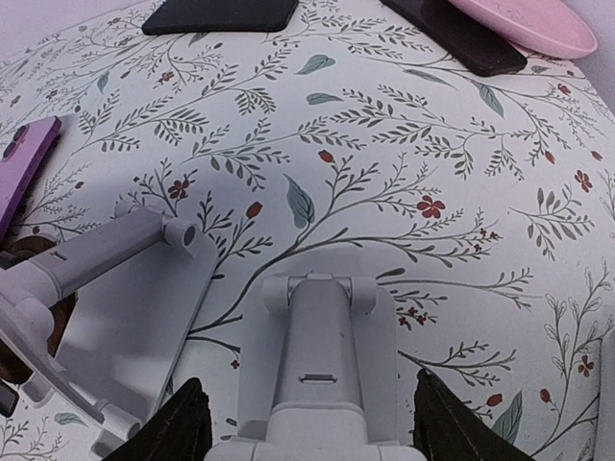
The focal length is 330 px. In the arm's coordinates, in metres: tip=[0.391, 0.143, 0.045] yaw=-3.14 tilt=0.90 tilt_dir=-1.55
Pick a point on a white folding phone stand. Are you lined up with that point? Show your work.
White folding phone stand: at (139, 269)
Where the gripper would land if lowered vertically: (313, 395)
Offset right in the picture ≈ -0.086 m
Offset up in the picture ≈ 0.054 m
Picture right, in the arm's axes = (cos(yaw), sin(yaw)) = (cos(-3.14), sin(-3.14)) = (-1.000, -0.002)
Picture up, in the arm's axes = (-sin(yaw), cos(yaw)) = (0.002, -1.000)
Move = offset right × picture right + offset up × picture up = -0.086 × (-1.000, -0.002) + 0.054 × (0.002, -1.000) = (0.086, -0.054) m
New position = tip + move = (0.391, 0.143) + (0.086, -0.054) = (0.477, 0.089) m
Distance to move = √(0.086² + (-0.054)²) = 0.102 m
Lined up (within 0.02 m)? 0.102 ≥ 0.02, so no
